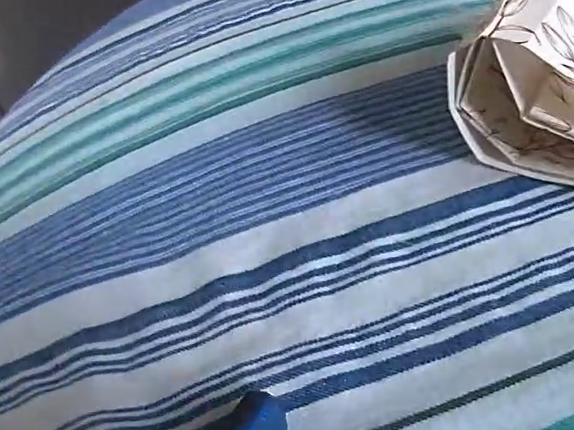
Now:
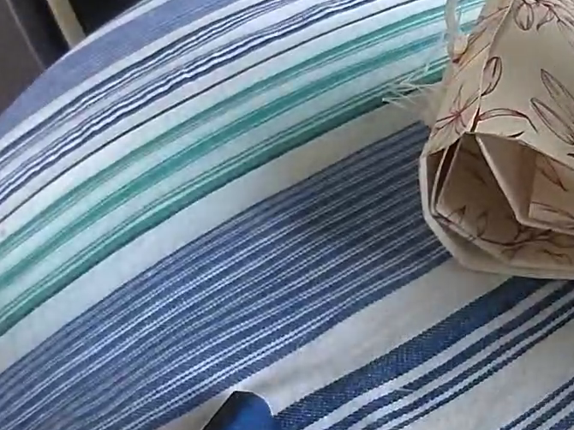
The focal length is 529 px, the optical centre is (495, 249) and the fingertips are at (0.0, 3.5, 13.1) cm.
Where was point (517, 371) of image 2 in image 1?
[500, 243]
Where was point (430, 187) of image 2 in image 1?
[456, 82]
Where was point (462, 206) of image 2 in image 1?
[483, 108]
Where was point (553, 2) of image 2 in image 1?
out of view
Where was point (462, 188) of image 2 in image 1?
[484, 93]
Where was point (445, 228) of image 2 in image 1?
[466, 122]
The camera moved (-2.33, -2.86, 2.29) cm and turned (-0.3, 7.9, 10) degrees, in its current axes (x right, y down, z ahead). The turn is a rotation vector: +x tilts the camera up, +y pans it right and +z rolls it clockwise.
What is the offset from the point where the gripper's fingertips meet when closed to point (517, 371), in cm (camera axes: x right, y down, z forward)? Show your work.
In image 1: (500, 243)
Lens distortion: small
With the camera's turn undone = (500, 243) rotated by (0.3, -7.9, -10) degrees = (426, 246)
Shift in y = 246 - 371 = -125 px
Pixels from centre = 246 - 249 = -3 px
Depth = (focal length * move down - pixels from centre * move ahead) / shift = (529 * (-2.86) - (-3) * 2.29) / (-125) = (-1512.94 - (-6.87)) / (-125) = -1506.07 / (-125) = 12.0 cm
Right of the camera = (x - centre x) * depth / focal length = (517 - 495) * 12.0 / 529 = 0.5 cm
Down from the camera = (y - centre y) * depth / focal length = (371 - 249) * 12.0 / 529 = 2.8 cm
Offset = (right, down, depth) - fingertips = (0.5, 2.8, 12.0) - (0.0, 3.5, 13.1) = (0.5, -0.7, -1.1) cm
Would the fingertips close on that exact spot? yes
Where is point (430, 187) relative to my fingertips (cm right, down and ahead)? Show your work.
In image 1: (456, 82)
Lens distortion: small
With the camera's turn undone = (456, 82) rotated by (0.3, -7.9, -10) degrees = (352, 91)
Shift in y = 91 - 187 = -96 px
Pixels from centre = 91 - 249 = -158 px
Depth = (focal length * move down - pixels from centre * move ahead) / shift = (529 * (-2.86) - (-158) * 2.29) / (-96) = (-1512.94 - (-361.82)) / (-96) = -1151.12 / (-96) = 12.0 cm
Right of the camera = (x - centre x) * depth / focal length = (430 - 495) * 12.0 / 529 = -1.5 cm
Down from the camera = (y - centre y) * depth / focal length = (187 - 249) * 12.0 / 529 = -1.4 cm
Offset = (right, down, depth) - fingertips = (-1.5, -1.4, 12.0) - (0.0, 3.5, 13.1) = (-1.5, -4.9, -1.1) cm
Would the fingertips close on that exact spot? no
